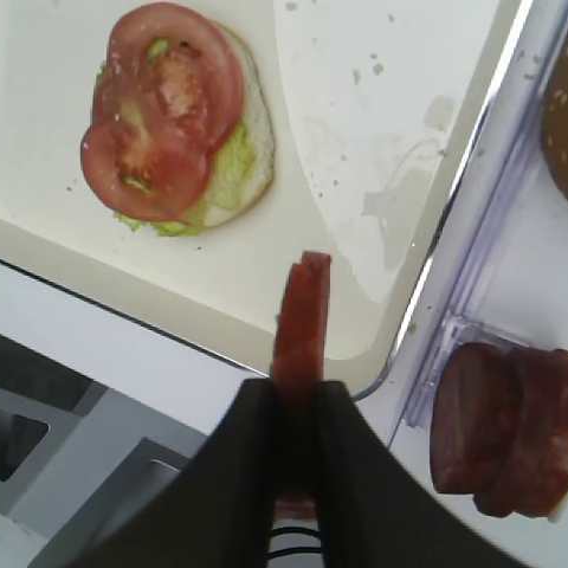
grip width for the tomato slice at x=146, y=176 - 38 mm
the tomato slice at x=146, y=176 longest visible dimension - 56 mm
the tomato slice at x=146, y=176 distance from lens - 249 mm
